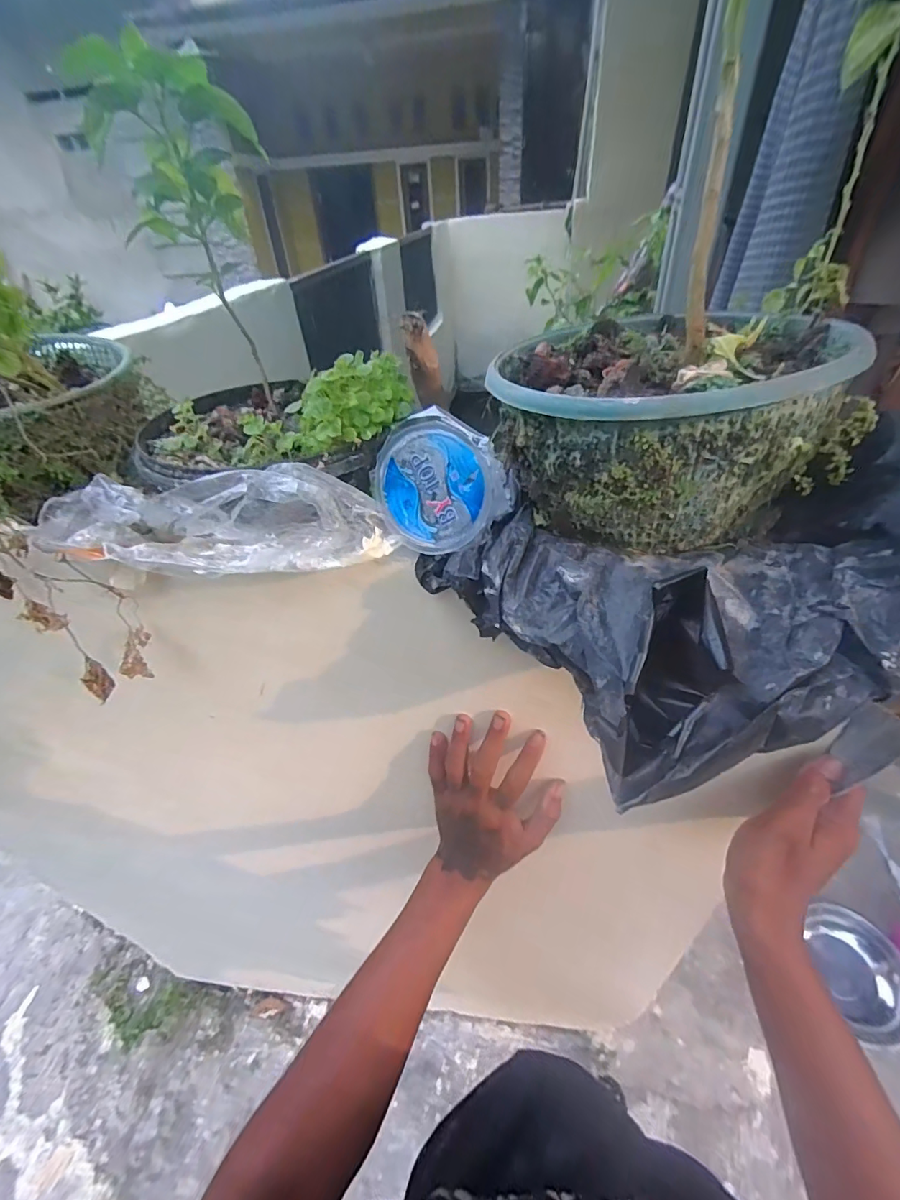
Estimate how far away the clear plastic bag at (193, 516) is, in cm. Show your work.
Endpoints: (29, 538), (387, 520)
Actual span ≈ 21.2 cm
Span in pixels = √((387 − 29)² + (538 − 520)²) = 358 px
Focal length ≈ 490 px
Distance = focal length × actual span ÷ span in pixels = 490 × 21.2 ÷ 358 = 29.0 cm
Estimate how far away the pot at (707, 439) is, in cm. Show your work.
Endpoints: (485, 378), (875, 356)
Actual span ≈ 22.7 cm
Span in pixels = √((875 − 485)² + (378 − 356)²) = 391 px
Distance = focal length × actual span ÷ span in pixels = 490 × 22.7 ÷ 391 = 28.4 cm
